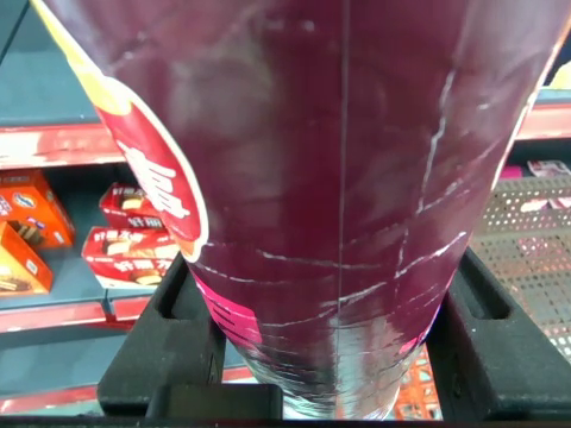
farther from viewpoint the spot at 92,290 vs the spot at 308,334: the spot at 92,290
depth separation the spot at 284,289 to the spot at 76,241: 27 in
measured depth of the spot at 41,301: 27 in
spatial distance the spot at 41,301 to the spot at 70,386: 15 in
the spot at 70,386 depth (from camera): 37 in
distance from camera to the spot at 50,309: 27 in
